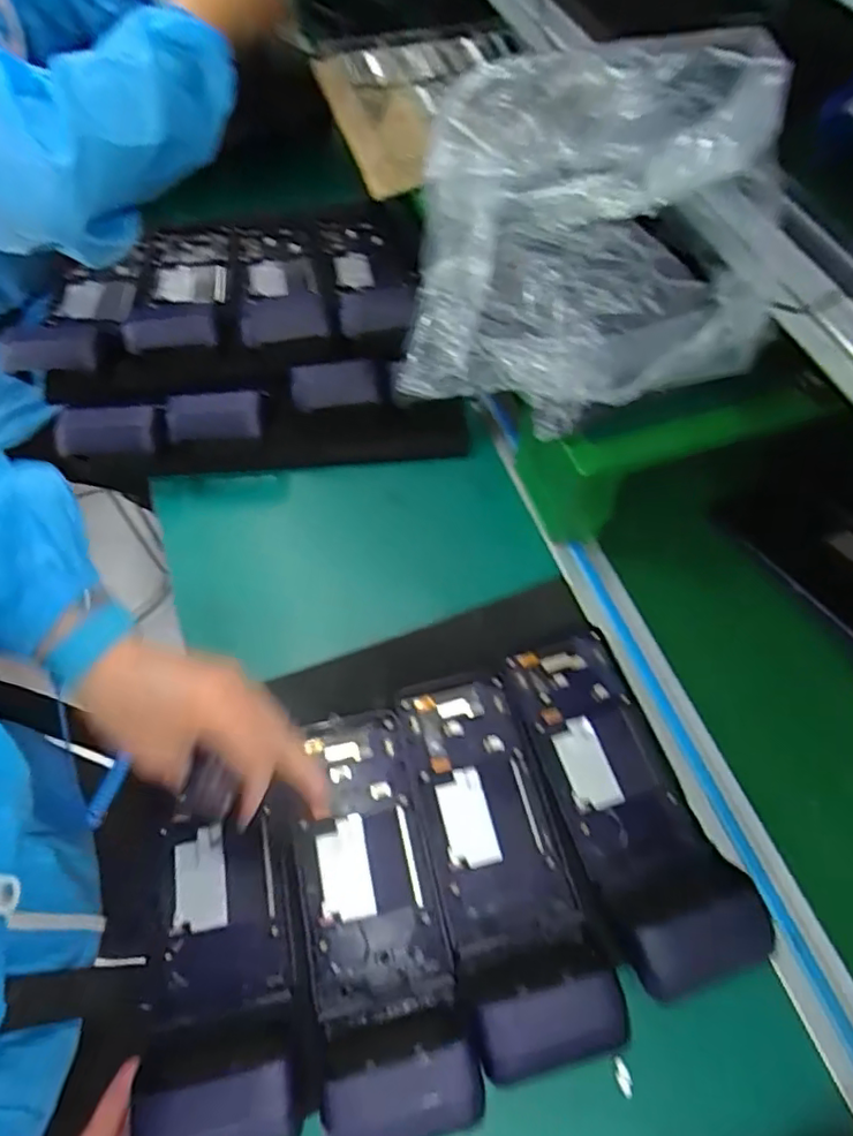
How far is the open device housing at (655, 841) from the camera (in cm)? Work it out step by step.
Edge pixels: (552, 644), (719, 980)
True span: about 23.7 cm
Apparent span = sqrt((719 - 552)^2 + (980 - 644)^2) = 375 px
Focal length: about 660 px
Depth = focal length * true span / apparent span = 660 * 23.7 / 375 = 41.7 cm
